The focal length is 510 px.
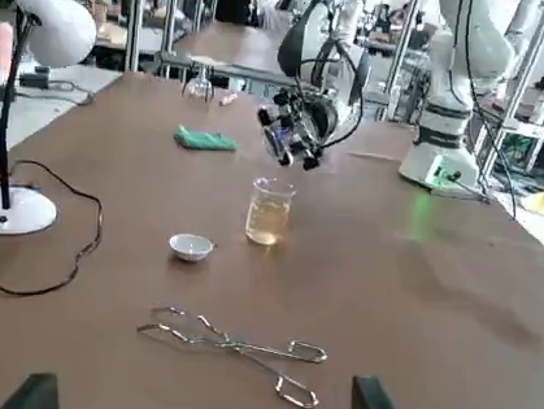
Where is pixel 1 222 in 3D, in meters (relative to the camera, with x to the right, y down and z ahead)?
(-0.410, 0.027, 0.733)

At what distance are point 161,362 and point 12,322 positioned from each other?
0.183 metres

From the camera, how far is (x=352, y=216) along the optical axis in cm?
108.0

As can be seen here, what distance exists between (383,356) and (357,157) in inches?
35.32

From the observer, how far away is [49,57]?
0.751 metres

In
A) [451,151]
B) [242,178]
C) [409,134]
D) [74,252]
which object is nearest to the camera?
[74,252]

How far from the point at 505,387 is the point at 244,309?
35.1 cm

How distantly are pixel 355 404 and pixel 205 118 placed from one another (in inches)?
57.75

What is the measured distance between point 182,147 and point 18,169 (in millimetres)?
423

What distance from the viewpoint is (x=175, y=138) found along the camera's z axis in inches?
51.24

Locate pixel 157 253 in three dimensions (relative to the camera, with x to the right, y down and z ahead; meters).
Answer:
(-0.178, 0.077, 0.774)

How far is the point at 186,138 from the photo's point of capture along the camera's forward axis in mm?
1284

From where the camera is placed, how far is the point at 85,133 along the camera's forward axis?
121.7 cm

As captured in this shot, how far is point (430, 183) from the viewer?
1.354 m

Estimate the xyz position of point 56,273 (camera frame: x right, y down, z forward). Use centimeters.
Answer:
(-29.7, 9.5, 67.0)

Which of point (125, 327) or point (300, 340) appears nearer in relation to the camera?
point (125, 327)

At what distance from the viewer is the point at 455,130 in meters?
1.330

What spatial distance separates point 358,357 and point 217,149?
0.772 metres

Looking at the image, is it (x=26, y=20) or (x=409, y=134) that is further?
(x=409, y=134)

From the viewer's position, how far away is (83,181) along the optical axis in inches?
37.88

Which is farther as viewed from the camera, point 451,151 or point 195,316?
point 451,151

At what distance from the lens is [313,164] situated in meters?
1.066

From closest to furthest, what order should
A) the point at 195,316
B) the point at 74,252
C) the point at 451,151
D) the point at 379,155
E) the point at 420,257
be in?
the point at 195,316 < the point at 74,252 < the point at 420,257 < the point at 451,151 < the point at 379,155
